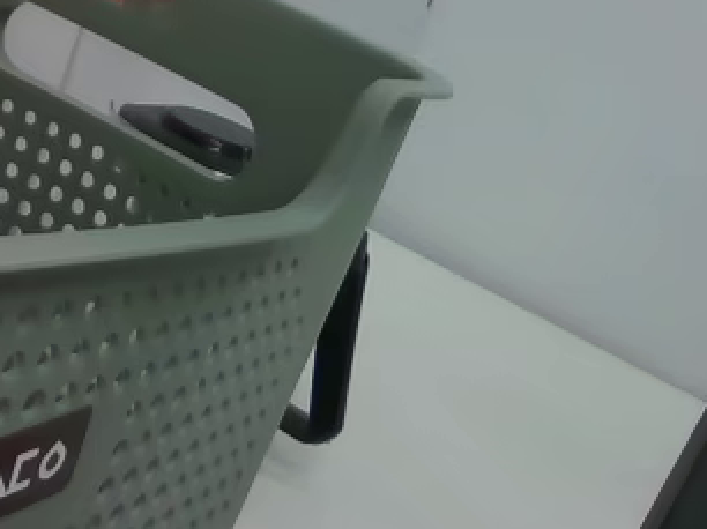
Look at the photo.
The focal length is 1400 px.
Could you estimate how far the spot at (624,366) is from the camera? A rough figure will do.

~93 cm.

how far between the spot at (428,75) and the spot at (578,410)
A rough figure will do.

~43 cm.

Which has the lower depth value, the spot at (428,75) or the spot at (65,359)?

The spot at (65,359).

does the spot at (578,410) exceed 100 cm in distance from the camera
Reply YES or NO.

NO.

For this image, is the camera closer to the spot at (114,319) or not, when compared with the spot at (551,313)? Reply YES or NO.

YES.

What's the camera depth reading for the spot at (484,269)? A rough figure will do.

~100 cm.

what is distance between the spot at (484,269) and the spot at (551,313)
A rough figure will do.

~6 cm.

